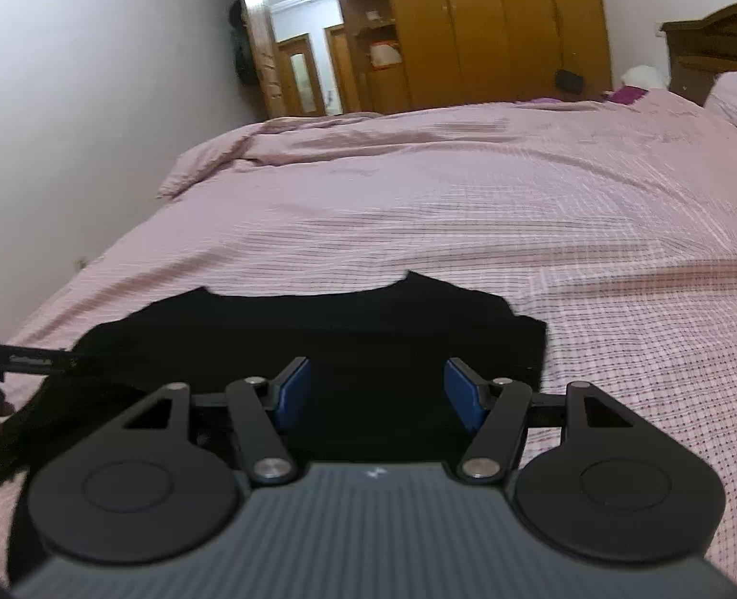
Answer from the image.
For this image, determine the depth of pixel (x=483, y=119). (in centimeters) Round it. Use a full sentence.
The distance from the camera to pixel (x=483, y=119) is 85 centimeters.
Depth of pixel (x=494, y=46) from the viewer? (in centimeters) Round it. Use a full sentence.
Pixel (x=494, y=46) sits 205 centimeters from the camera.
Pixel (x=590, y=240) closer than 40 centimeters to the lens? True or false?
true
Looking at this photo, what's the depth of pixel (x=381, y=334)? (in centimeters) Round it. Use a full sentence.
The depth of pixel (x=381, y=334) is 29 centimeters.
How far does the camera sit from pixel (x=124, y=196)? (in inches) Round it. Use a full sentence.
The z-distance from the camera to pixel (x=124, y=196) is 69 inches.
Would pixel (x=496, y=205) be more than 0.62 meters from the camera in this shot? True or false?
false
